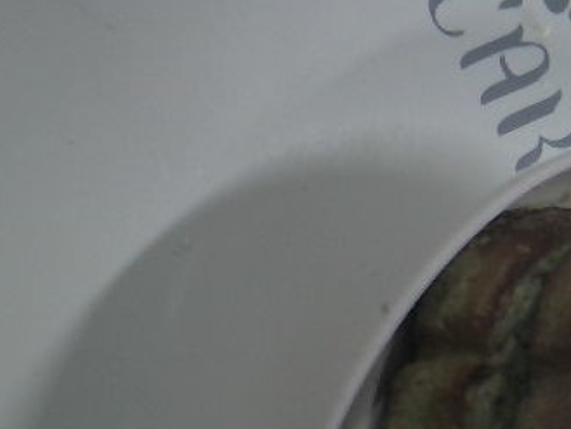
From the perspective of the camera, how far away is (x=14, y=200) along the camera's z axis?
15.2cm

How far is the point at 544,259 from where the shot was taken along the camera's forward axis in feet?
0.538

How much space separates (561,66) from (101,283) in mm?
149

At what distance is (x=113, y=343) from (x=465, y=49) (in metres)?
0.121

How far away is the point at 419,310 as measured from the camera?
176mm

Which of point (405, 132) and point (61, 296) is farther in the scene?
point (405, 132)

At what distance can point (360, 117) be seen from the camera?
200 millimetres

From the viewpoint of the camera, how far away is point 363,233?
0.656 feet

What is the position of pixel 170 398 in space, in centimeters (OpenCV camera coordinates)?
(-2.4, 3.9, 17.0)

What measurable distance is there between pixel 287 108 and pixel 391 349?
59mm

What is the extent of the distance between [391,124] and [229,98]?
1.82 inches

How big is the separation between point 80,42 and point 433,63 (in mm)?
94

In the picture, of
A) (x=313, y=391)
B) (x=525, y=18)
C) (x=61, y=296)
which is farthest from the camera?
(x=525, y=18)

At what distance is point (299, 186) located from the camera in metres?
0.189

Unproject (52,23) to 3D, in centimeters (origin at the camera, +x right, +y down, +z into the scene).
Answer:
(-4.6, -3.8, 15.6)

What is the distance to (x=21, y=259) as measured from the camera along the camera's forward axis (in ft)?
0.500

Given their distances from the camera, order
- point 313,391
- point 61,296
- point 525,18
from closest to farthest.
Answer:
point 61,296 → point 313,391 → point 525,18

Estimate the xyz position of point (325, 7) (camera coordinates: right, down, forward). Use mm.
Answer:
(9, -49, 194)

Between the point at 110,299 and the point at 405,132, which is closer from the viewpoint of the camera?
the point at 110,299

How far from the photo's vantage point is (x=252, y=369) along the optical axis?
0.182 m

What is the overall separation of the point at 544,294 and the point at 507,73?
3.37 inches

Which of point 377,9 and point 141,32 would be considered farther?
point 377,9

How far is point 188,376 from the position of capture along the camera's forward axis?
0.566ft
